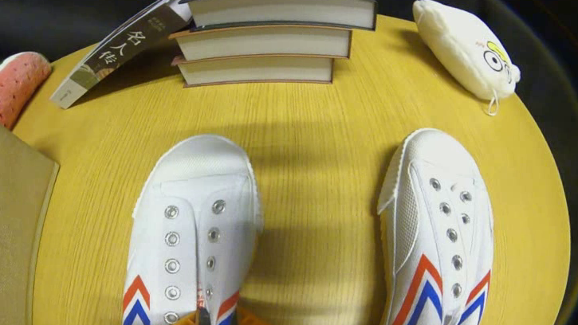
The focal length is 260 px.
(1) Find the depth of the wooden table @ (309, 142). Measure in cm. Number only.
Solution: 23.1
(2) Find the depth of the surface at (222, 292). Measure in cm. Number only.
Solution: 11.8
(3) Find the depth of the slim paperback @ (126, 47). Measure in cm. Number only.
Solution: 22.6
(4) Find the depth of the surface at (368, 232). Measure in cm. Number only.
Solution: 18.3
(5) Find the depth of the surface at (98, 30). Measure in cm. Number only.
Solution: 48.1
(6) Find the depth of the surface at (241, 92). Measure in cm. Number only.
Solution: 27.7
